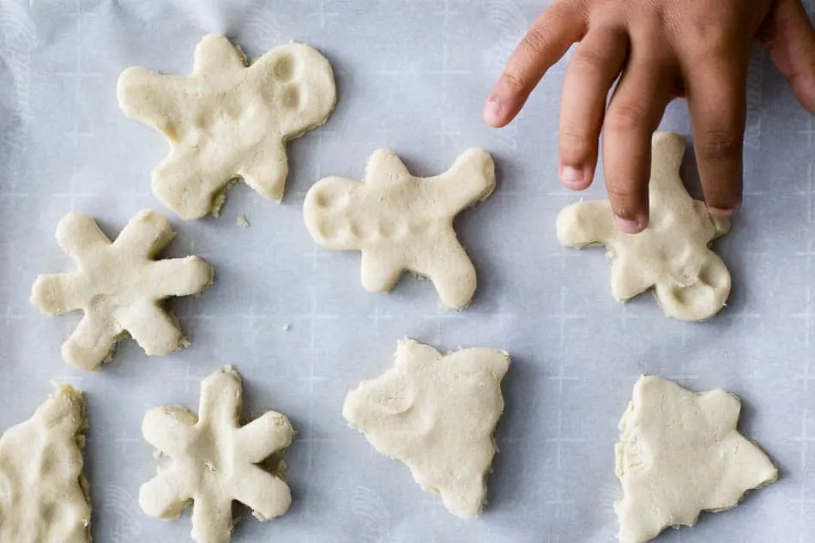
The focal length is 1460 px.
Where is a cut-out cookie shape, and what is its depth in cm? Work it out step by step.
Position in the image: (229, 119)
Opposite edges: (153, 171), (332, 73)
Span in the image = sqrt((332 - 153)**2 + (171 - 73)**2) = 204 px
Actual span ~ 6.2 cm
Distance = focal length * actual span / span in the image = 1460 * 6.2 / 204 = 44.4 cm
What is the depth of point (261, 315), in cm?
45.1
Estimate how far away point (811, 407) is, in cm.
44.8
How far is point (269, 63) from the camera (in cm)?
44.5
